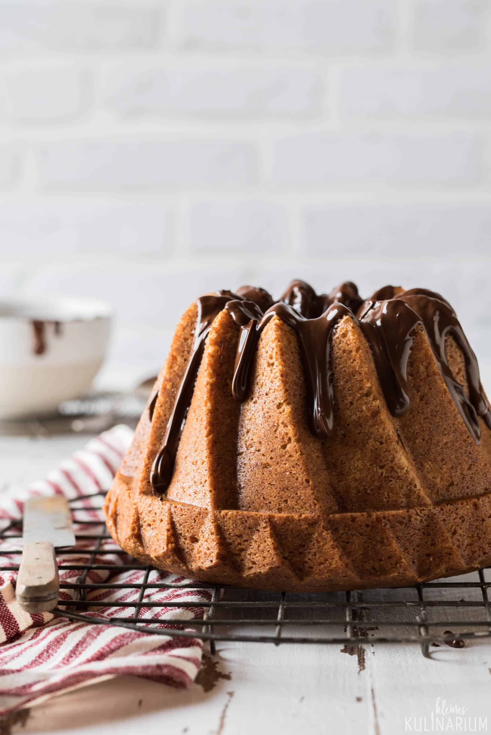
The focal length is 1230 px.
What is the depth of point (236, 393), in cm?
61.1
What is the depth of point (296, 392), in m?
0.602
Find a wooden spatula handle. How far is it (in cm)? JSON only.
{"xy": [37, 578], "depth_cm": 56.1}
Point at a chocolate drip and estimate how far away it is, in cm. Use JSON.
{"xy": [186, 388], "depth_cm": 63.6}
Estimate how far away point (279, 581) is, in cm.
58.7
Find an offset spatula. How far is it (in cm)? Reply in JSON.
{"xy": [42, 551], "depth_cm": 59.5}
